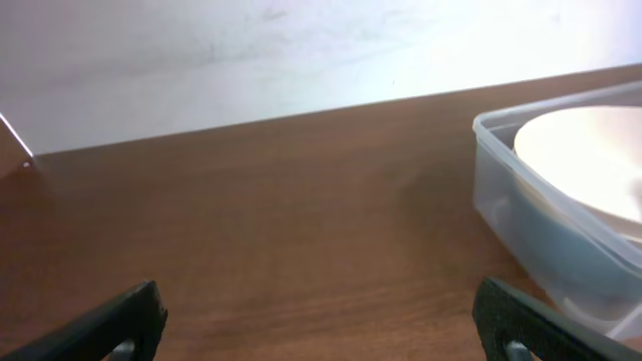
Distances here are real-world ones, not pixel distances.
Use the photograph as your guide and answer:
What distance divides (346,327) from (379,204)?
0.504ft

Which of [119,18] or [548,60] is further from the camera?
[548,60]

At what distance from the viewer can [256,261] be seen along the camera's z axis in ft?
1.105

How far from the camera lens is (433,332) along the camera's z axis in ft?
0.823

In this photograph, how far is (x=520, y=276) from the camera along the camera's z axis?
27.7 centimetres

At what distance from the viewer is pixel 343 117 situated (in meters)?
0.570

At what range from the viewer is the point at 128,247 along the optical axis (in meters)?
0.383

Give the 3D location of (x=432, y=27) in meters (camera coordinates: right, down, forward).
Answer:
(0.180, -0.249, 0.525)

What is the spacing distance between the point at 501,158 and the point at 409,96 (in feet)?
1.185

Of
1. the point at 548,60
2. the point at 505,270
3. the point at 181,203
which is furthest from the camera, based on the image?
the point at 548,60

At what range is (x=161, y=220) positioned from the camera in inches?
16.37

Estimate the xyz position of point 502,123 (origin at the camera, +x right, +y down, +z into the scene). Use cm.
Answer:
(16.7, -5.3, 30.0)

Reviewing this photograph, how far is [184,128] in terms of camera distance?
615 millimetres

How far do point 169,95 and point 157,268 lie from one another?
349mm

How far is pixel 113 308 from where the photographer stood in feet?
0.244

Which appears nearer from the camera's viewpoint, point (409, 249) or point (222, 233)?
point (409, 249)

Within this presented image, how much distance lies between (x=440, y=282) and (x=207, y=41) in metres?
0.491

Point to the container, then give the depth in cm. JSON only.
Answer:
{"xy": [494, 171], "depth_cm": 28.8}

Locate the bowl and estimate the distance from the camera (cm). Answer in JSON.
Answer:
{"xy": [593, 159], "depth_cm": 30.8}
